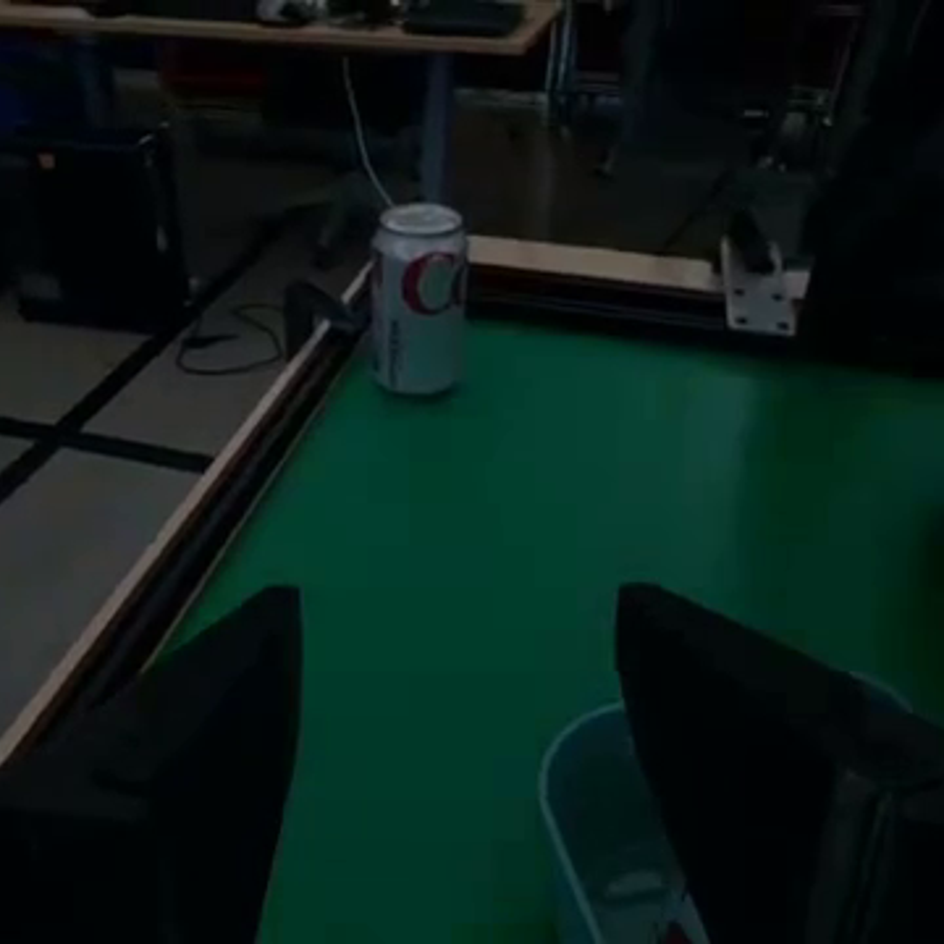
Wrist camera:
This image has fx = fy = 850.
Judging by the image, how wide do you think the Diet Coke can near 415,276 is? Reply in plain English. About 2.3 inches across.
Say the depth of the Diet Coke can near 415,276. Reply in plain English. 21.3 inches from the camera.
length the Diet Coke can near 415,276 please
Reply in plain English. 5.0 inches.
